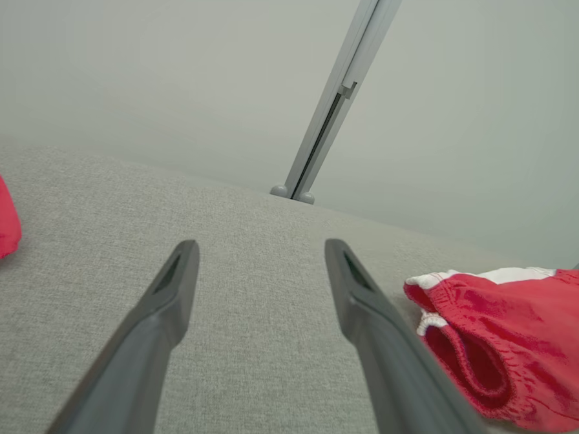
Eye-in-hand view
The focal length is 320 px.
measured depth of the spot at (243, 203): 14.3 inches
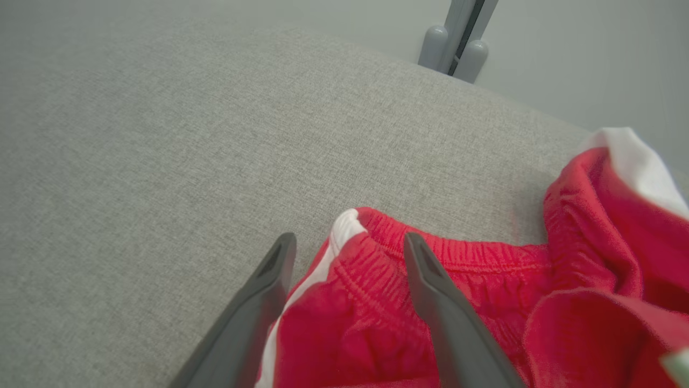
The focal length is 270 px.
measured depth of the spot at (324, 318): 3.9 inches
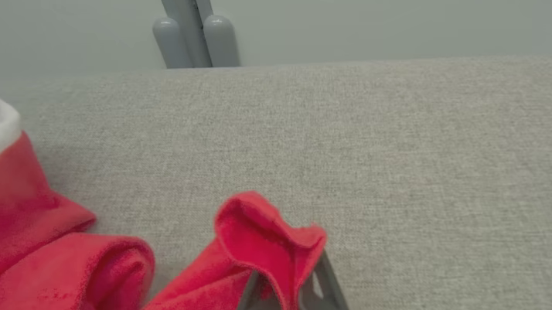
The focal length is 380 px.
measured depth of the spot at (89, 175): 7.2 inches
